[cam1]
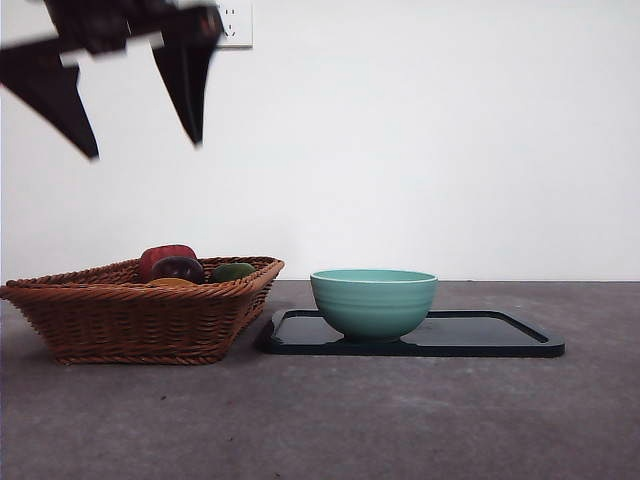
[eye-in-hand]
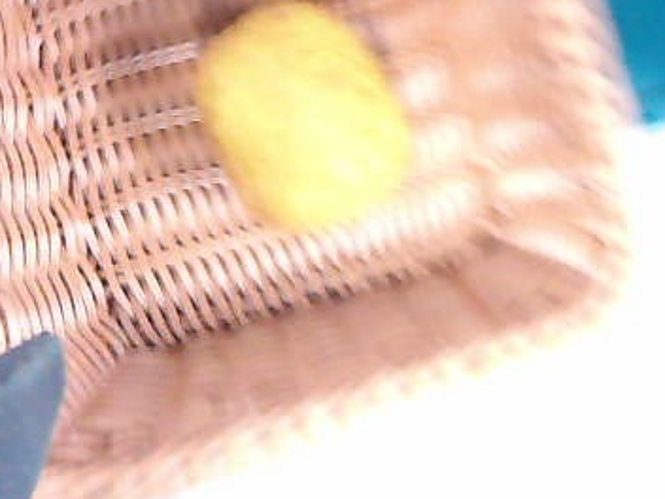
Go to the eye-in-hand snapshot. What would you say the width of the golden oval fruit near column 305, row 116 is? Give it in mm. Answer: 52
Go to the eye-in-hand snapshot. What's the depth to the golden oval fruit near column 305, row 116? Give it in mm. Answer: 237
